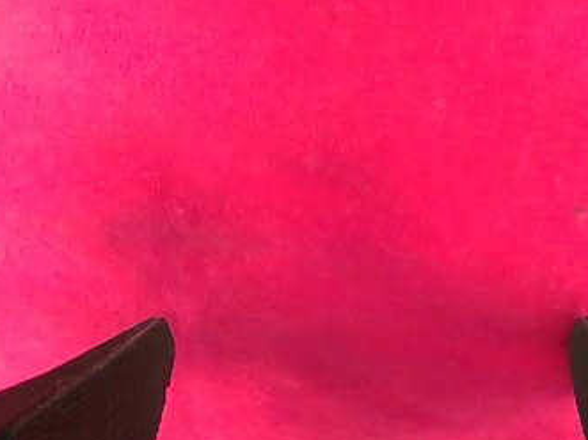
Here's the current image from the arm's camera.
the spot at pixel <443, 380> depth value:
15.5cm
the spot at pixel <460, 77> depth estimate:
13.0cm
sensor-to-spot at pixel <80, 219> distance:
15.8cm
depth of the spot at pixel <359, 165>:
14.1cm
